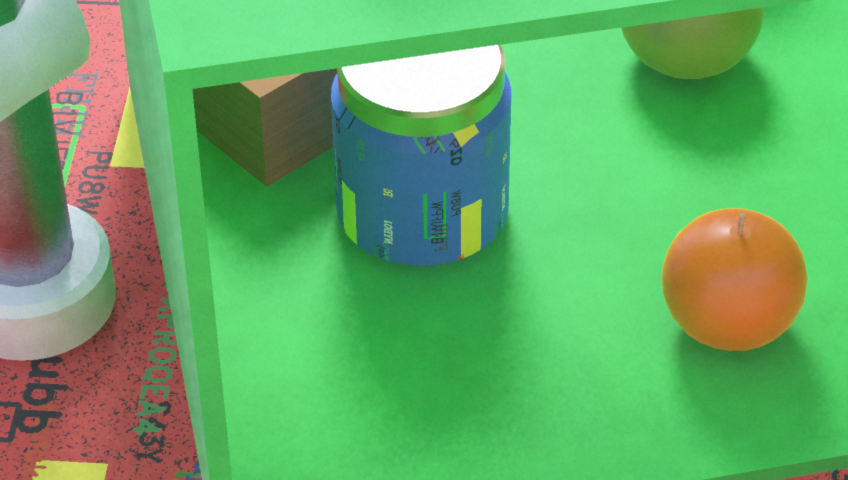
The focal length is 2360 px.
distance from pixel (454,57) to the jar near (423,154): 4.8 centimetres
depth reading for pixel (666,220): 110.9 centimetres
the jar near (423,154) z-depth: 103.2 centimetres
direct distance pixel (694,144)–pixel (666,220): 5.5 centimetres
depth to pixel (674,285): 102.6 centimetres
